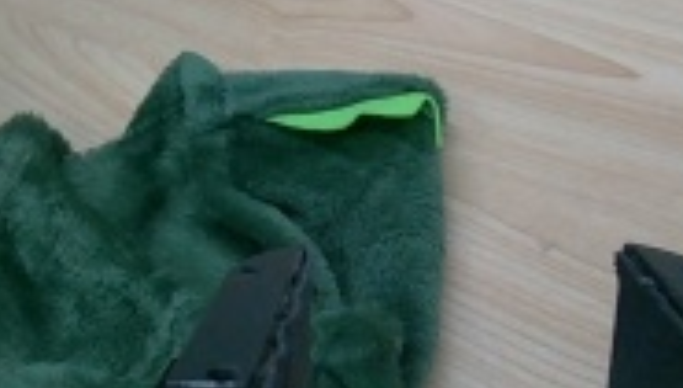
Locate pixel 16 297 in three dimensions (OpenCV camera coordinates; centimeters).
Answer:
(-7.6, 2.5, 19.2)

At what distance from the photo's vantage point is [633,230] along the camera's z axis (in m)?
0.189

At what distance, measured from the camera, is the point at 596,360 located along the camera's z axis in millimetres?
171

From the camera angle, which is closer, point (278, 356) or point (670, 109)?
point (278, 356)

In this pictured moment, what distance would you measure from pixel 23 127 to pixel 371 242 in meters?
0.102

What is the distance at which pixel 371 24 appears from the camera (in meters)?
0.254

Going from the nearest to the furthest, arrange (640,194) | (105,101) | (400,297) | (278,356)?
(278,356)
(400,297)
(640,194)
(105,101)

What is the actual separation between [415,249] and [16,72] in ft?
0.526

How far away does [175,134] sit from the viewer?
22.4 centimetres

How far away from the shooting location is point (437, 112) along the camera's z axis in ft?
0.656

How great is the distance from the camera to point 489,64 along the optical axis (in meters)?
0.233

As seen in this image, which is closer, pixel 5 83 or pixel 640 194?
pixel 640 194

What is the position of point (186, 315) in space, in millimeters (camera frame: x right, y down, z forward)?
(-34, 27, 176)

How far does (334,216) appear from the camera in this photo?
0.613ft

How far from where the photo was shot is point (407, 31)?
0.816 feet

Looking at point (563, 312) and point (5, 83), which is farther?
point (5, 83)

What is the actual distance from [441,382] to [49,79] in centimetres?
16.6

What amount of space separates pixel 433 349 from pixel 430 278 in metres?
0.016

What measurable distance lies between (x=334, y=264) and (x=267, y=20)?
110mm

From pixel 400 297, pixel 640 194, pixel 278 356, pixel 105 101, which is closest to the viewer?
pixel 278 356

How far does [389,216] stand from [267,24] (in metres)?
0.104

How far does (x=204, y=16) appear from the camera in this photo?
27.1cm

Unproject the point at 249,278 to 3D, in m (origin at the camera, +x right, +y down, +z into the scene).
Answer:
(-0.011, 0.010, 0.095)
